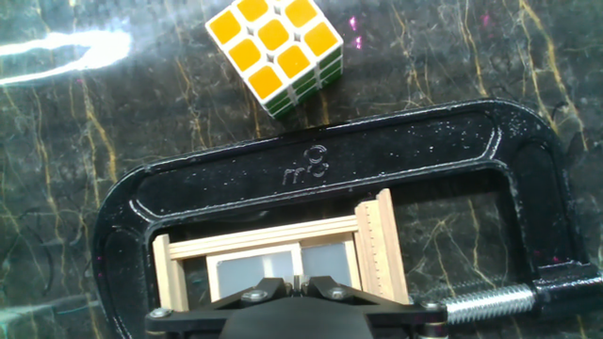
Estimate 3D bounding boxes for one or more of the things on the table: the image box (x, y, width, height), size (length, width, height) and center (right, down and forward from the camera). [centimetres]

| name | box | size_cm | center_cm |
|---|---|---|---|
| small wooden window frame | [153, 189, 256, 122] | [14.3, 6.1, 2.4] | [-1.4, 5.5, 26.1] |

